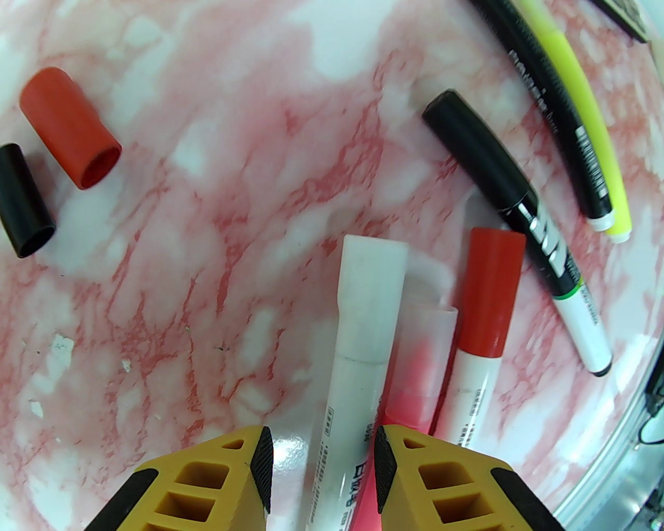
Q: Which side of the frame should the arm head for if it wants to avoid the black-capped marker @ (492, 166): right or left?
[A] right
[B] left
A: [B] left
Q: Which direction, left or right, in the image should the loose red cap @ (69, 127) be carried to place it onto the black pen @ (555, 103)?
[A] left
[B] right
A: [B] right
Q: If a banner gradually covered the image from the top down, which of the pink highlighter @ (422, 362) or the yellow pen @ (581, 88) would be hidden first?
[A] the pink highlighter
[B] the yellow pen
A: [B] the yellow pen
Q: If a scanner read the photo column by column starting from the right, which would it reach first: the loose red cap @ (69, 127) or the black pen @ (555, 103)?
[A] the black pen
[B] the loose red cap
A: [A] the black pen
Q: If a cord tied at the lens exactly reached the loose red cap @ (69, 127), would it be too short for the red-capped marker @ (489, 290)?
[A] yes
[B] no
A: [A] yes
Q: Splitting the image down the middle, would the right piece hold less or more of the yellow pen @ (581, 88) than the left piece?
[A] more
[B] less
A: [A] more
